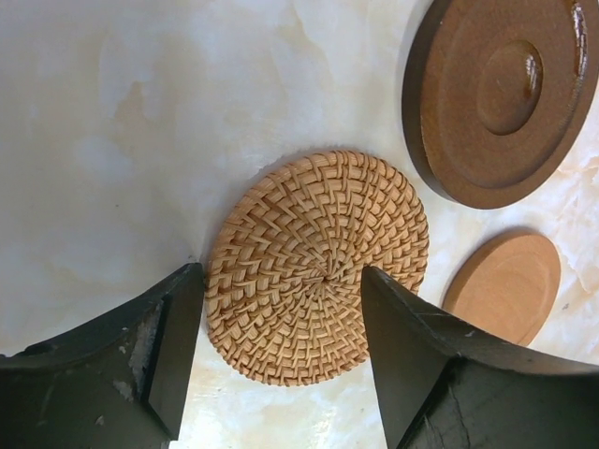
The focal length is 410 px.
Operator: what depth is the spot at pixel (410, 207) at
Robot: 0.183 metres.
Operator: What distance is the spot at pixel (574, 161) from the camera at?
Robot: 0.234 metres.
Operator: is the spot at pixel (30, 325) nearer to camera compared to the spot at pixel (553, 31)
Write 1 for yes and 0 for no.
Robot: 1
